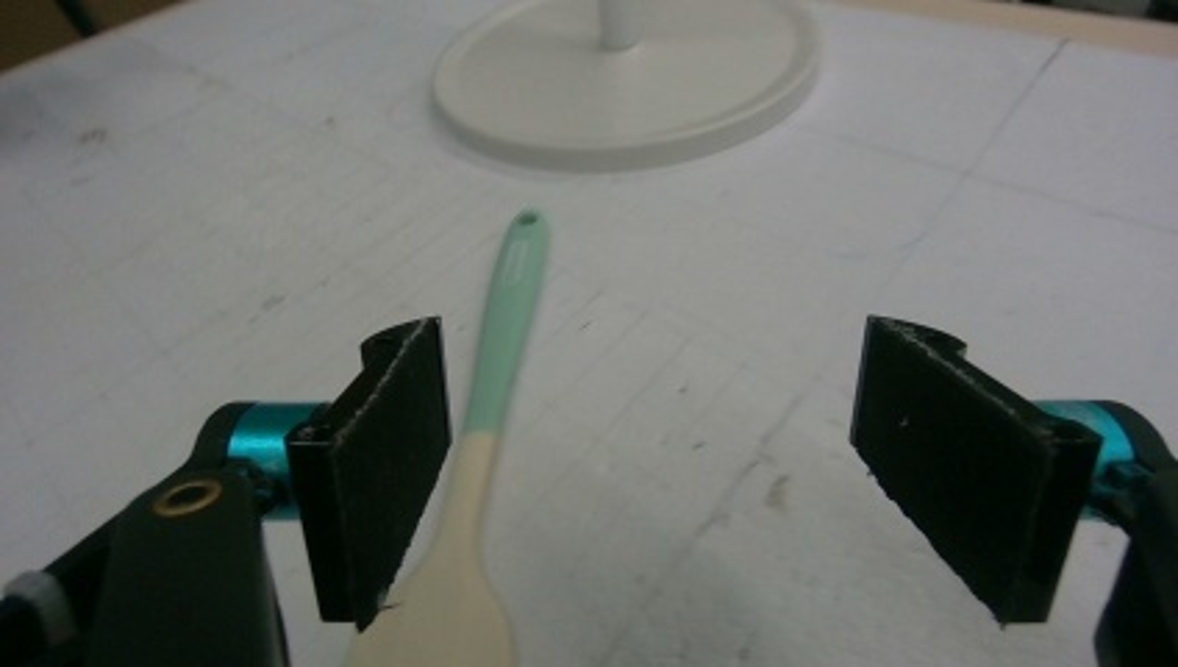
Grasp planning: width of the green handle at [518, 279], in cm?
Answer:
Looks like 1.5 centimeters.
